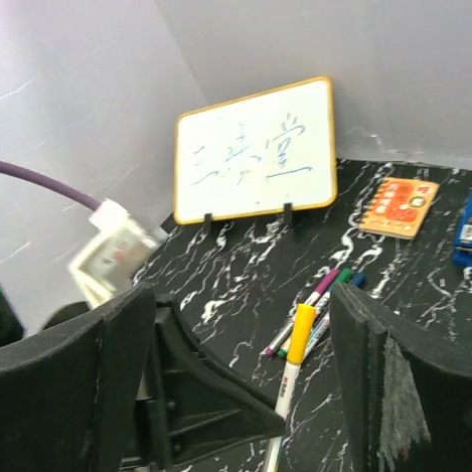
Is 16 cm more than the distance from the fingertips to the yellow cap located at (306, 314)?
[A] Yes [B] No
A
